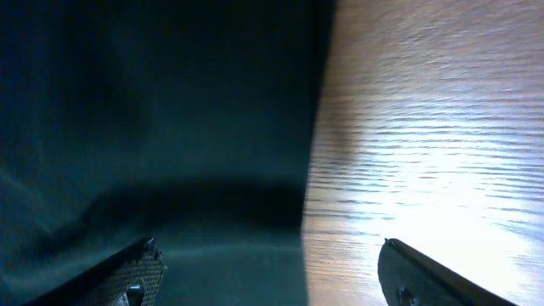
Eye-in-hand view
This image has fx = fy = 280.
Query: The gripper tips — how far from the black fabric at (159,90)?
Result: 7.7 centimeters
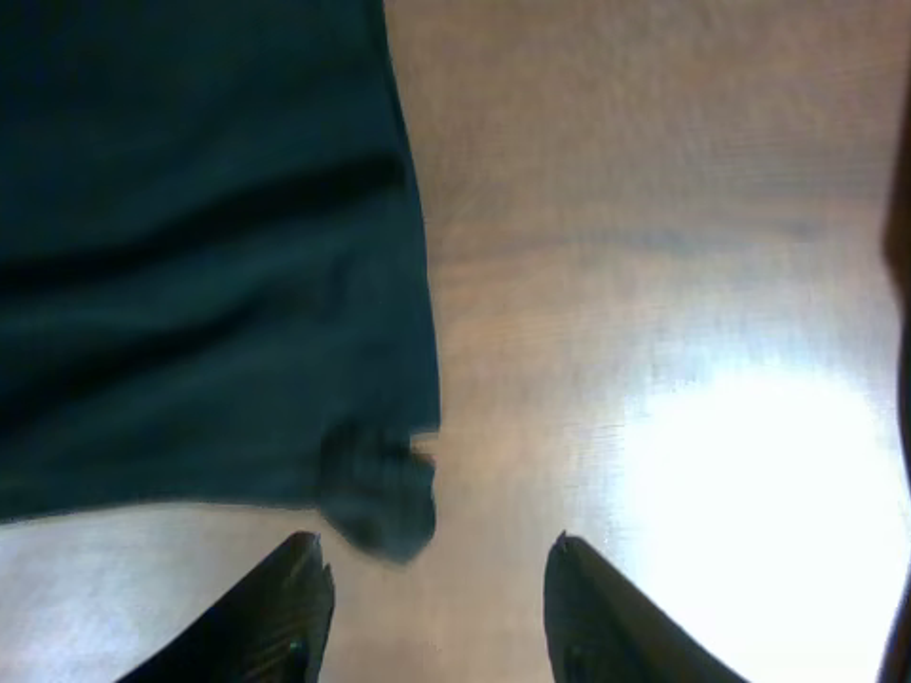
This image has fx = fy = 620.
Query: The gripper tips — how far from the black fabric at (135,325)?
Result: 23.0 centimeters
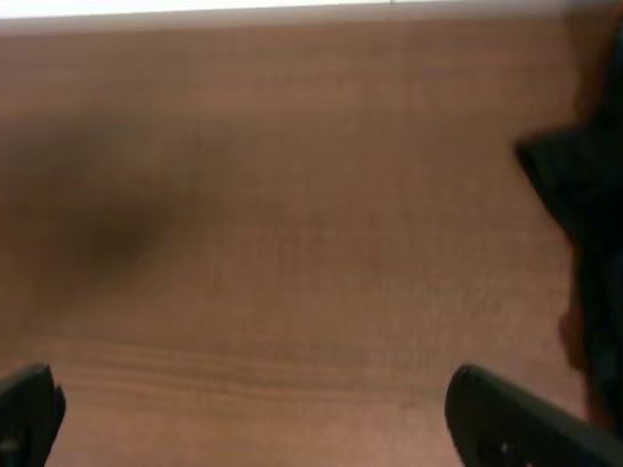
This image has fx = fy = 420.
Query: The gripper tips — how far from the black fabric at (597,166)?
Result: 39.3 centimeters
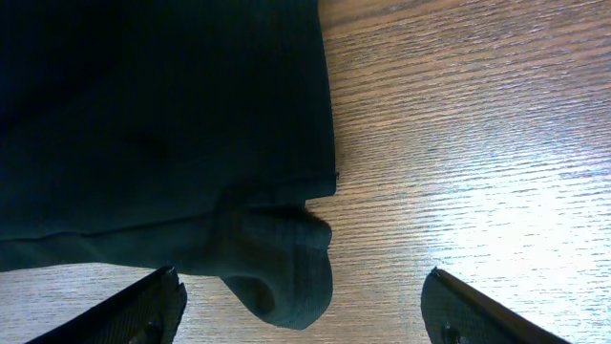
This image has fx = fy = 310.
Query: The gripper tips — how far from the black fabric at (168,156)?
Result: 9.0 centimeters
